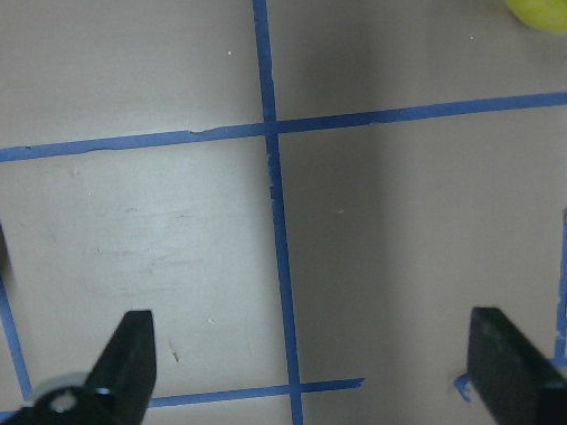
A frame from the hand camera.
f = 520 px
the surface at column 333, row 126 camera depth - 0.41 metres
the surface at column 98, row 295 depth value - 0.44 metres
viewer distance to the surface at column 549, row 337 - 0.47 metres
the surface at column 121, row 350 distance from viewpoint - 0.12 metres
the surface at column 479, row 380 depth estimate - 0.14 metres
depth of the surface at column 252, row 143 - 0.41 metres
the surface at column 462, row 390 camera range - 0.49 metres
est. distance the surface at column 98, row 295 to the surface at column 121, row 350 - 0.35 metres
